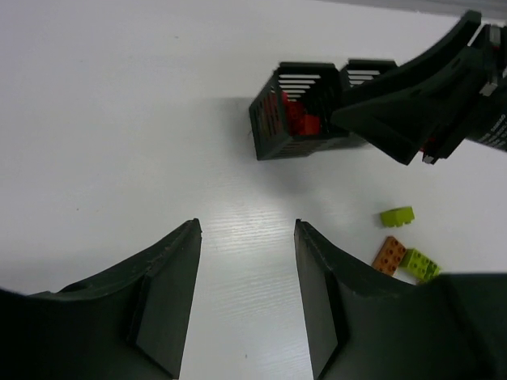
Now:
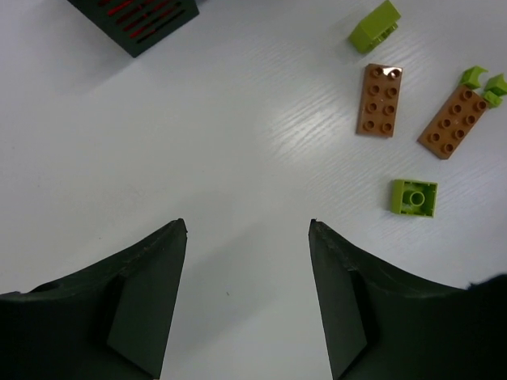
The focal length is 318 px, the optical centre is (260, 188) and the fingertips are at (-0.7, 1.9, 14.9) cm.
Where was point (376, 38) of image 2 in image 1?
[400, 224]
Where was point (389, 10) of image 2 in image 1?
[410, 212]
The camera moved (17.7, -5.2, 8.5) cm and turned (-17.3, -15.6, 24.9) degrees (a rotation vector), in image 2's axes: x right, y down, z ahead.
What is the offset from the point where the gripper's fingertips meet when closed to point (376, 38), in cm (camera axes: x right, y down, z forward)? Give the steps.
Same point in image 1: (400, 224)
Lens distortion: small
With the camera's turn undone = (400, 224) rotated by (17.3, 15.6, -24.9) degrees = (508, 27)
Parallax in x = 508 - 376 = 132 px
Pixels from centre = 508 - 260 = 248 px
Depth = (focal length · move right - pixels from centre · move ahead) / parallax = (318 · 17.7 - 248 · 8.5) / 132 = (5628.6 - 2108) / 132 = 3520.6 / 132 = 26.7 cm
Right of the camera ≈ 9.8 cm
Down from the camera ≈ -12.8 cm
Offset = (right, down, depth) - fingertips = (9.8, -12.8, 26.7) - (-0.7, 1.9, 14.9) = (10.5, -14.7, 11.8) cm
Between the fingers? no
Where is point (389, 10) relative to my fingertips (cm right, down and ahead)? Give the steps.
Same point in image 1: (410, 212)
Lens distortion: small
With the camera's turn undone = (410, 212) rotated by (17.3, 15.6, -24.9) degrees = (518, 6)
Parallax in x = 518 - 389 = 129 px
Pixels from centre = 518 - 260 = 258 px
Depth = (focal length · move right - pixels from centre · move ahead) / parallax = (318 · 17.7 - 258 · 8.5) / 129 = (5628.6 - 2193) / 129 = 3435.6 / 129 = 26.6 cm
Right of the camera ≈ 10.9 cm
Down from the camera ≈ -15.0 cm
Offset = (right, down, depth) - fingertips = (10.9, -15.0, 26.6) - (-0.7, 1.9, 14.9) = (11.6, -16.9, 11.7) cm
Between the fingers? no
